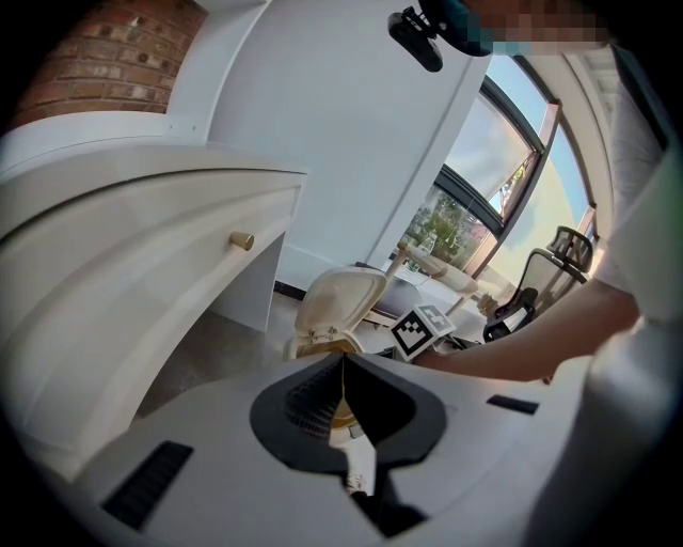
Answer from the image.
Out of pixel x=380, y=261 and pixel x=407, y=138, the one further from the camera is pixel x=380, y=261.
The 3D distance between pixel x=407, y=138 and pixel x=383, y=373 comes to 0.847 m.
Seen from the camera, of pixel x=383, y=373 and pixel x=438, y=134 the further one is pixel x=438, y=134.
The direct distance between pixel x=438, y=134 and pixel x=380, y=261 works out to 0.697 m.
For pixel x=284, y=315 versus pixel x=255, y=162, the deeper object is pixel x=284, y=315.
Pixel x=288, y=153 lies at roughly 0.605 m from the camera.
